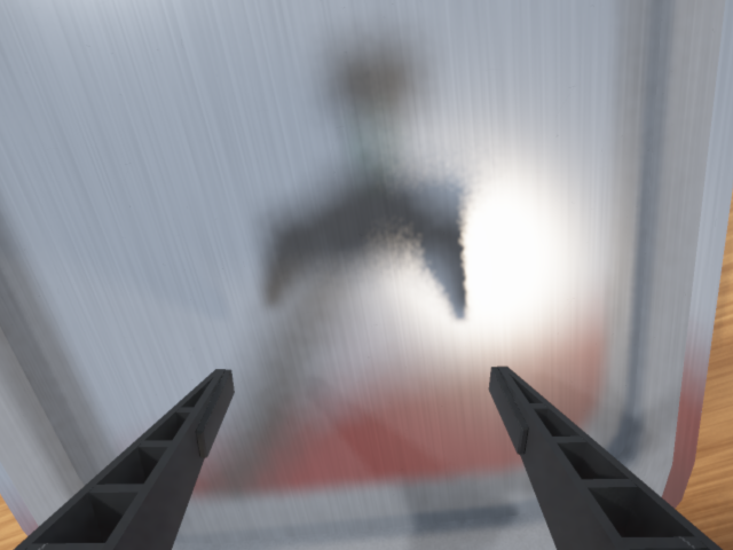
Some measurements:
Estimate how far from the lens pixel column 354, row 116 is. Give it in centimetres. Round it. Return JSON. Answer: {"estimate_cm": 14}
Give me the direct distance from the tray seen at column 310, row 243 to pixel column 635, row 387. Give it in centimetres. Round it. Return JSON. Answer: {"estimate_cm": 14}
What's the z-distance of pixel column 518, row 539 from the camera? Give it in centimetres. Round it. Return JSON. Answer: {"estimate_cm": 19}
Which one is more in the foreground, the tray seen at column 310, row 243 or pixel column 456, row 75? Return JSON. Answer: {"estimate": "pixel column 456, row 75"}
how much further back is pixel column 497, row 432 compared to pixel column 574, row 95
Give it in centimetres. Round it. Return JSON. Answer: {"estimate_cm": 5}
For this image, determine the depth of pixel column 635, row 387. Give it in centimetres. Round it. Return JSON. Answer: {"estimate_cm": 18}
